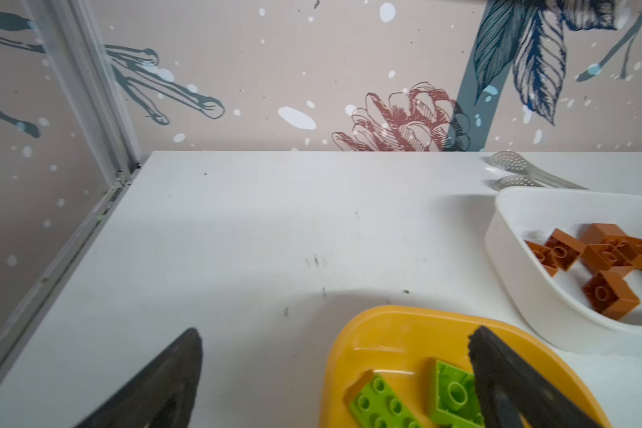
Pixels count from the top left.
The approach-axis offset between the TCP and the lime green lego near (381,415) is 1.7 inches.
To reach the lime green lego near (381,415), the hand has to go right.
